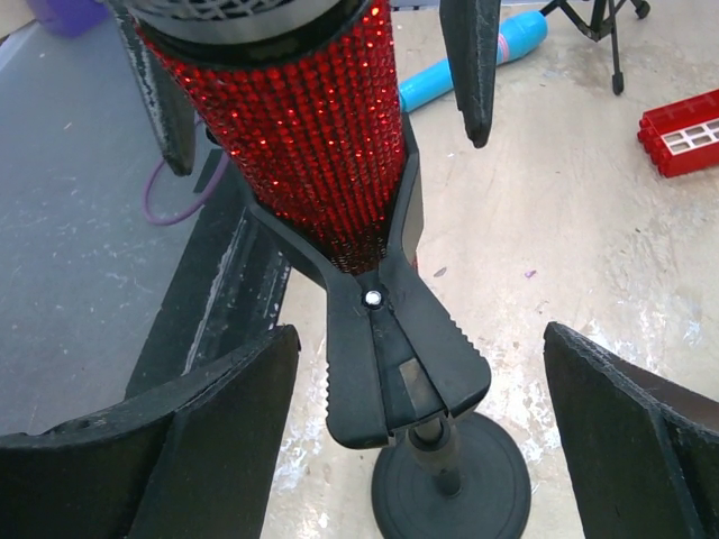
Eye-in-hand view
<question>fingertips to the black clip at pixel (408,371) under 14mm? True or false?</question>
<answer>False.</answer>
